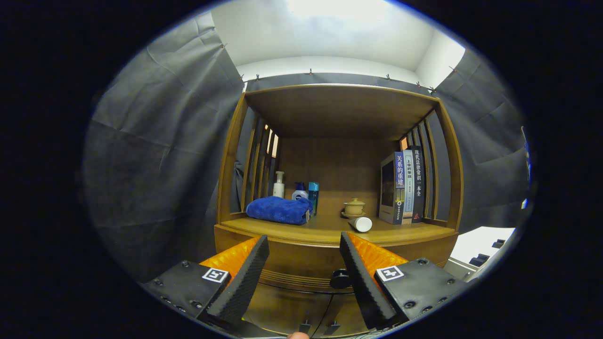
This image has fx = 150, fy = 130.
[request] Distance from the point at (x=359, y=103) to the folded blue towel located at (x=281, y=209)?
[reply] 42.9 cm.
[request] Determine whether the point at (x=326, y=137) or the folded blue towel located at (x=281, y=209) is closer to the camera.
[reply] The folded blue towel located at (x=281, y=209).
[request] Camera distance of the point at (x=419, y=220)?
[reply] 34.9 cm.
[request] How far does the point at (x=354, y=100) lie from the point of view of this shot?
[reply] 38.8 cm.
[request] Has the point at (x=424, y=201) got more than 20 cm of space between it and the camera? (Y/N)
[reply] Y.
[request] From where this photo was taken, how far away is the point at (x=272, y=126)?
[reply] 61.4 cm.
